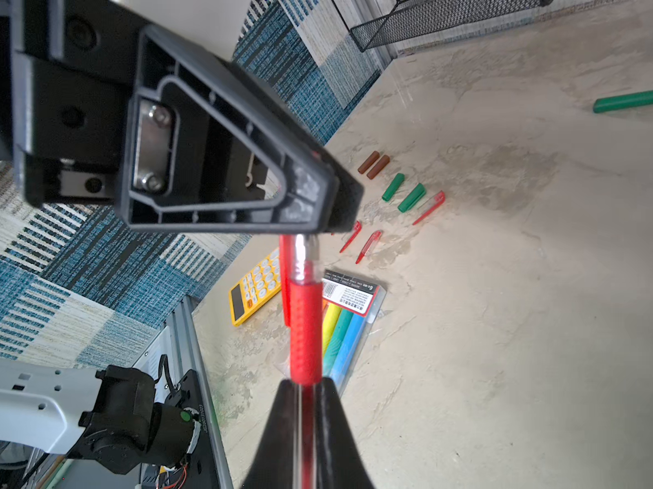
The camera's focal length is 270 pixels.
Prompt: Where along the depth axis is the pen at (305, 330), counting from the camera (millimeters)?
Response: 81 millimeters or so.

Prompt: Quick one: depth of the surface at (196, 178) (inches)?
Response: Depth: 4.0 inches.

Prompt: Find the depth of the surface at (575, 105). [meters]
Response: Its depth is about 0.318 meters.

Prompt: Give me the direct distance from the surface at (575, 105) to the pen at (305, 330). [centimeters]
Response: Somewhere around 39.7 centimeters.

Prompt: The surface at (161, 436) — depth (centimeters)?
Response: The surface at (161, 436) sits about 32.8 centimeters away.

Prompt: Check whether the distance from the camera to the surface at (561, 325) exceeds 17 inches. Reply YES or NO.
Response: NO

